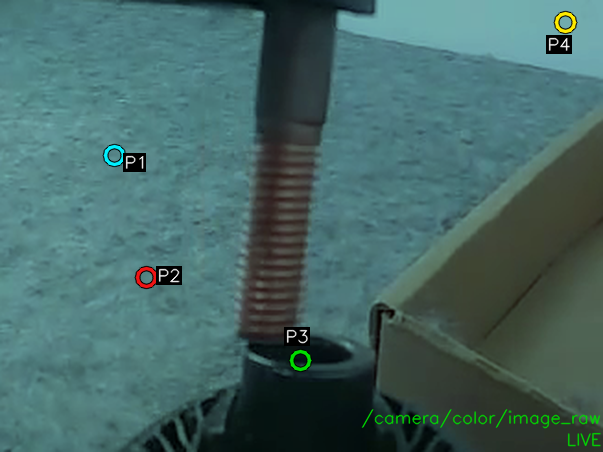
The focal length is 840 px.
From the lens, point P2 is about 28.4 cm away.
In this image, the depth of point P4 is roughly 42.9 cm.
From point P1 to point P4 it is 23.8 cm.
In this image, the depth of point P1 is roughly 36.2 cm.
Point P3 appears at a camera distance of 12.5 cm.
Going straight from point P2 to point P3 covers 16.7 cm.
